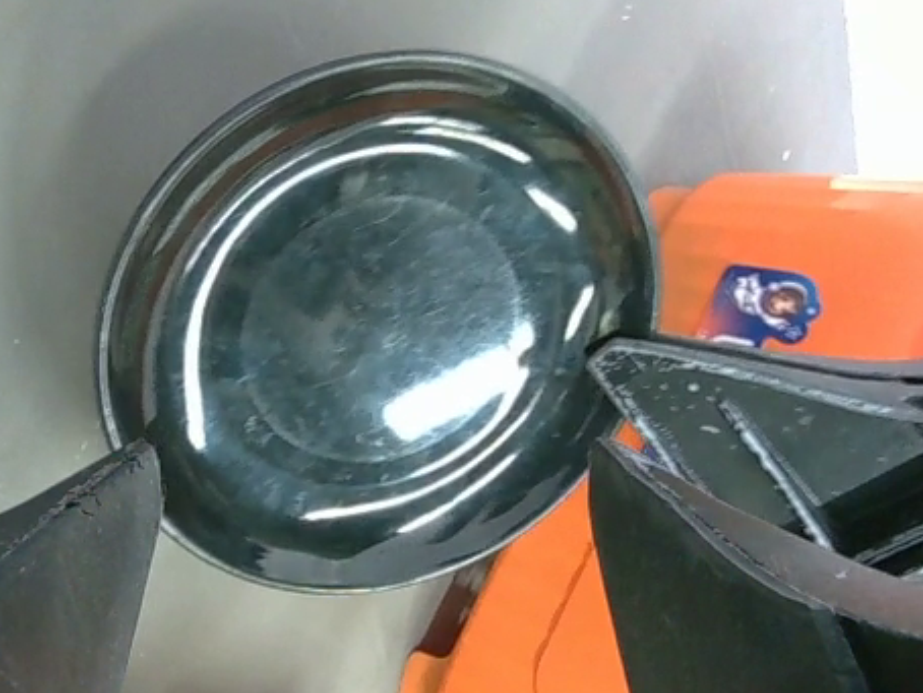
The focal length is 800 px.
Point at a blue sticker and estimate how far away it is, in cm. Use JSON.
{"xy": [759, 303], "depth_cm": 33.2}
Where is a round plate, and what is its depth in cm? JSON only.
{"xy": [366, 283], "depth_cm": 20.7}
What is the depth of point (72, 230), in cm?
20.6
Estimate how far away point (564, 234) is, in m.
0.217
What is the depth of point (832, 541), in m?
0.200
